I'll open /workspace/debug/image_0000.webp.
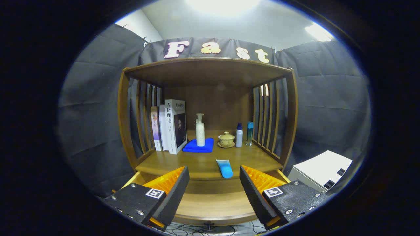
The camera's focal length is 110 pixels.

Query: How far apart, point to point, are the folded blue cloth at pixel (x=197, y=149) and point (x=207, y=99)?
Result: ~0.322 metres
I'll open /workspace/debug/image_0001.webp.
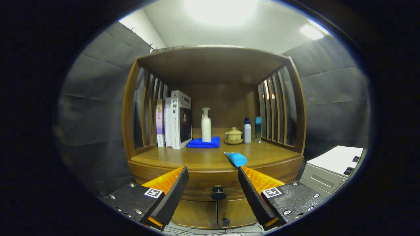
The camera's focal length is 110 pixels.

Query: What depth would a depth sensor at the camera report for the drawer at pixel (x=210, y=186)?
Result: ~0.220 metres
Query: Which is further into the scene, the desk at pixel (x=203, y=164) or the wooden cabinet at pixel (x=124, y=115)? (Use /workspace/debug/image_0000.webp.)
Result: the desk
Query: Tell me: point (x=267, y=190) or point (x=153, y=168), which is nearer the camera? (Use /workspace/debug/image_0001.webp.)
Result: point (x=267, y=190)
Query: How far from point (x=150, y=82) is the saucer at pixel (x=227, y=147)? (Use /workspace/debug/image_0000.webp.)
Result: ~0.505 metres
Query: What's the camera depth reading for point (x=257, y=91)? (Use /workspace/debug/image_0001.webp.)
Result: ~0.596 metres
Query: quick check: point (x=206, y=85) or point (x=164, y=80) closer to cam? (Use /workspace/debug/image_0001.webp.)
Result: point (x=164, y=80)
